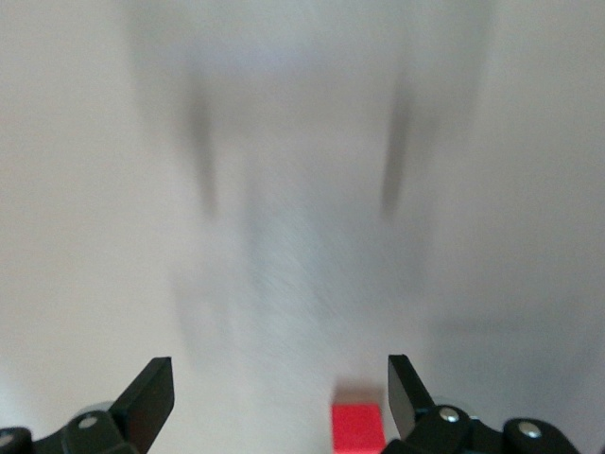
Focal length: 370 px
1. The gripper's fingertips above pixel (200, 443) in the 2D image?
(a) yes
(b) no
(a) yes
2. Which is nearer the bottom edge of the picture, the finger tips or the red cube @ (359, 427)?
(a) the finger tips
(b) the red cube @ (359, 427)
(b) the red cube @ (359, 427)
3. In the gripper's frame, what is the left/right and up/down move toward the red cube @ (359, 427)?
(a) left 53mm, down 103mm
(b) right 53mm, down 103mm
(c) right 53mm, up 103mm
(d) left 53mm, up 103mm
(b) right 53mm, down 103mm
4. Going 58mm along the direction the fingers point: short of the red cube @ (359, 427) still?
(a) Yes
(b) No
(a) Yes
